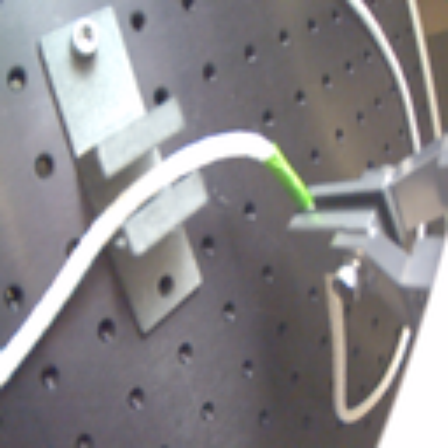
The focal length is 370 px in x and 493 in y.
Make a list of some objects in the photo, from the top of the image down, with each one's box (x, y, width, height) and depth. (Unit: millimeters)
- metal bracket: [42, 7, 164, 325]; 122 mm
- metal screw: [74, 18, 24, 42]; 116 mm

